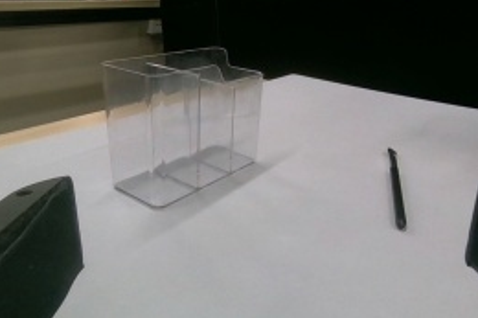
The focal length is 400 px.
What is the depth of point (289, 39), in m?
1.51
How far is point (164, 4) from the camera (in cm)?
143.0
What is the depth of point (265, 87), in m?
0.66
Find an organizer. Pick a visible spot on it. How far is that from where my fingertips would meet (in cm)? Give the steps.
Where the fingertips would meet: at (268, 190), depth ≈ 11.4 cm
Organizer: at (179, 122), depth ≈ 28.5 cm
Ahead = object depth - fingertip depth = 28.5 - 11.4 = 17.1 cm
Right of the fingertips ≈ -4.9 cm
Down from the fingertips ≈ -3.7 cm
Distance = sqrt(ahead^2 + right^2 + down^2) = sqrt(17.1^2 + (-4.9)^2 + (-3.7)^2) = 18.2 cm
